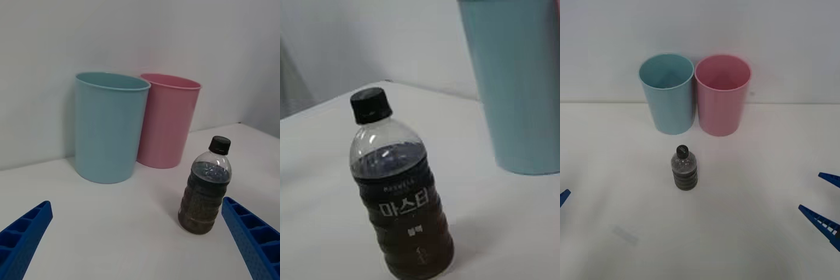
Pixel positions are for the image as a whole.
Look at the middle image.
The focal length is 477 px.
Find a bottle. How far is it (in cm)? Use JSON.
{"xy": [405, 194], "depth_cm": 40.9}
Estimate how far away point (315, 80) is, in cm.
150.6
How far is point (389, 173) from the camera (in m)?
0.40
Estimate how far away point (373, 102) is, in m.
0.39
